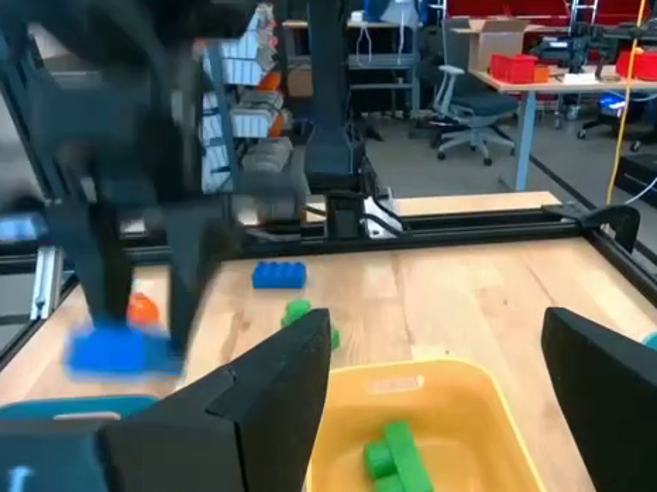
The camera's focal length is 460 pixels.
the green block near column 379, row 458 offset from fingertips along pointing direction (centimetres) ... 16.6
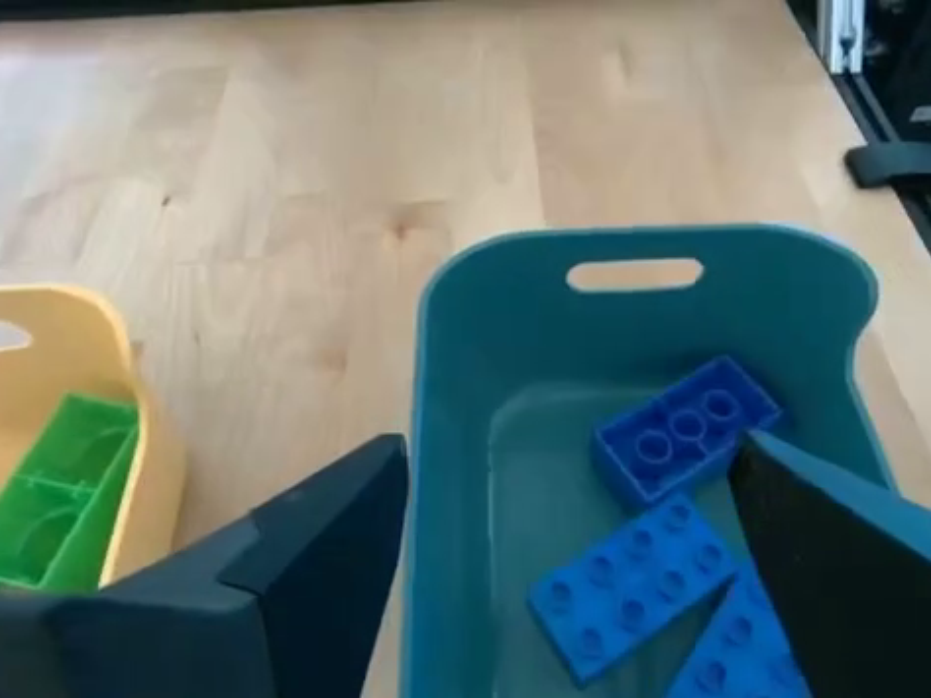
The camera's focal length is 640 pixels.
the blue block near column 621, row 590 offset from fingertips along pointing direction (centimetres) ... 6.6
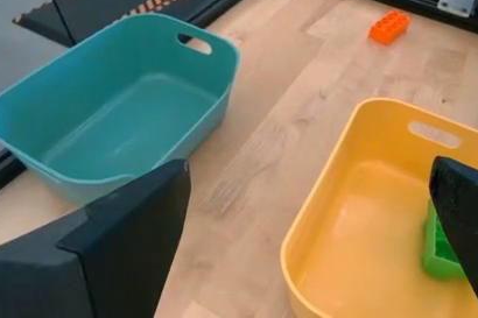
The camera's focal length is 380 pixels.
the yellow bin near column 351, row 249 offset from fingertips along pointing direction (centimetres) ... 16.7
